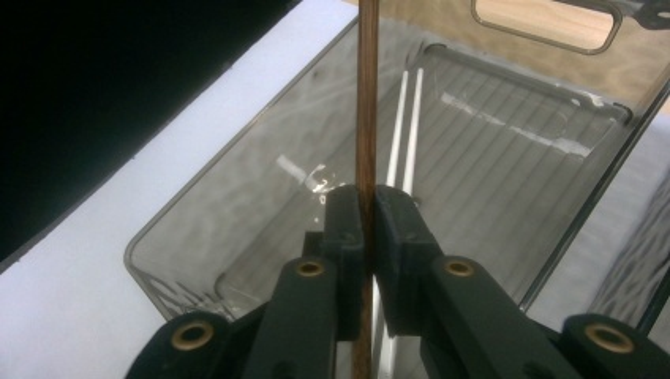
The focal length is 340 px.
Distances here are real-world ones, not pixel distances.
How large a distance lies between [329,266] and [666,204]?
7.43 inches

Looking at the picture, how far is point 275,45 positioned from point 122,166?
7.29 inches

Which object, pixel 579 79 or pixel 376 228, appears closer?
pixel 376 228

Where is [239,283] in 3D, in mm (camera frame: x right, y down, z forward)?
(-63, 62, 227)

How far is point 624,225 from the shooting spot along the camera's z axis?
185mm

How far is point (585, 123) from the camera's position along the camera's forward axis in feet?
0.709

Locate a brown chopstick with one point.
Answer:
(365, 95)

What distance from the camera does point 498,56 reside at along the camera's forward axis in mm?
254

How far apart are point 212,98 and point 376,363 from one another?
26.7 centimetres

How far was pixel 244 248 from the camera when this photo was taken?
23.6cm

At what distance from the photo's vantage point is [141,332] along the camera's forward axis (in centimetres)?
22.9

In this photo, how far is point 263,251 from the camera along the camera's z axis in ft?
0.766

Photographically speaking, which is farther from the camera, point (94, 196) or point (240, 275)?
point (94, 196)

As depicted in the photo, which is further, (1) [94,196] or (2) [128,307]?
(1) [94,196]

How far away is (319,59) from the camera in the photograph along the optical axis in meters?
0.203

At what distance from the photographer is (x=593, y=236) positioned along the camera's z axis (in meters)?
0.186

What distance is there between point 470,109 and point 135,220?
27.2 centimetres

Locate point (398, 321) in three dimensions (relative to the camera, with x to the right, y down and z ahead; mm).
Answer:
(14, 28, 74)
